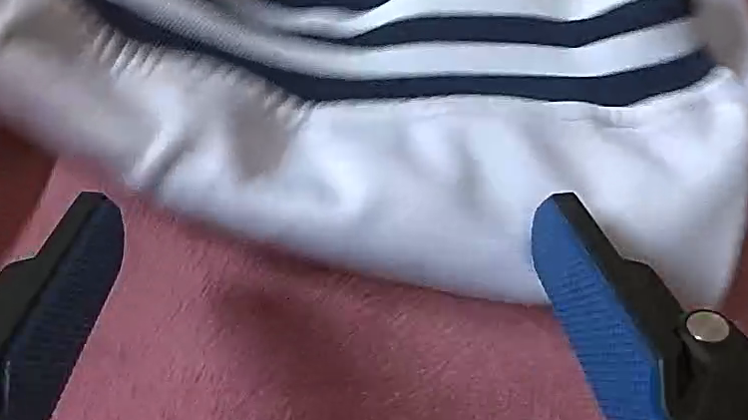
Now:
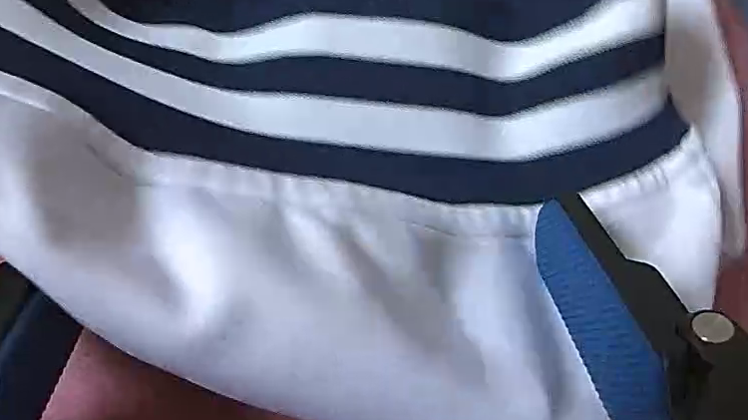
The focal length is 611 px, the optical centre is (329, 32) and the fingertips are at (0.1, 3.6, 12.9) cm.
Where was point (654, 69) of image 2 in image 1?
[691, 17]
